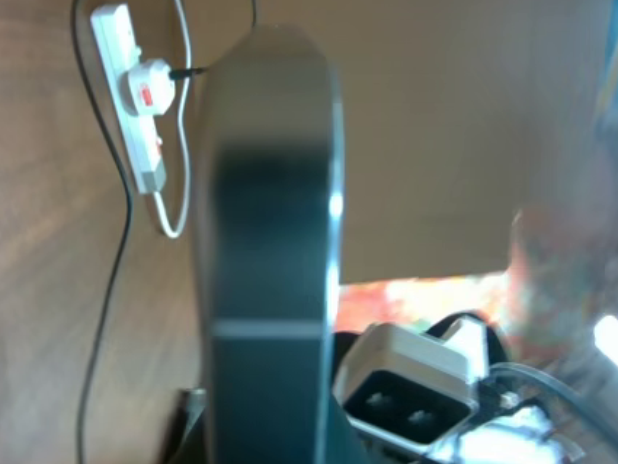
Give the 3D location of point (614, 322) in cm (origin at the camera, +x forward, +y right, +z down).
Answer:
(275.1, 171.6, 50.8)

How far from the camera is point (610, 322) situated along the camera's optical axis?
2764 millimetres

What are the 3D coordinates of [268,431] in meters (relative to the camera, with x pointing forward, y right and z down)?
(0.055, -0.005, 0.023)

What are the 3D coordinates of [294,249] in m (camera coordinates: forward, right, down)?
(0.047, -0.002, 0.002)

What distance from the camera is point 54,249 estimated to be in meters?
0.347

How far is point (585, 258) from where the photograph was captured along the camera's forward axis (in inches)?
107.26

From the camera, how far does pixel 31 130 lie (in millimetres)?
326

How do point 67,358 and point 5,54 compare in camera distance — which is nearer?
point 5,54

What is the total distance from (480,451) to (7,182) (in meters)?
0.417

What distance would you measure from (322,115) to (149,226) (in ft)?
1.852

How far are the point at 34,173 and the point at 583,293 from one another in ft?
10.029

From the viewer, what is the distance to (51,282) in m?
0.339

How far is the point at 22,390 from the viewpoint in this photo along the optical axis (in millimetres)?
296

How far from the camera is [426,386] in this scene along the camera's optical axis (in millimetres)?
177

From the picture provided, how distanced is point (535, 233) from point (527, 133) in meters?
1.922

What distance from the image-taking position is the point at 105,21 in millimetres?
428

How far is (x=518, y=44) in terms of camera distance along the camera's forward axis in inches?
34.09

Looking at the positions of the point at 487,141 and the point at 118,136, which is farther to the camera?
the point at 487,141

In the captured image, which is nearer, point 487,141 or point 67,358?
point 67,358

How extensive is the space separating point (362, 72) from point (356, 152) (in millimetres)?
149

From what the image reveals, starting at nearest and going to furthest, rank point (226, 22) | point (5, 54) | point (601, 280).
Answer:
point (5, 54) → point (226, 22) → point (601, 280)

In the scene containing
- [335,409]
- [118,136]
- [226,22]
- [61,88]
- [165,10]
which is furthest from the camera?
[226,22]

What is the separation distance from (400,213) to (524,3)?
43.3 cm
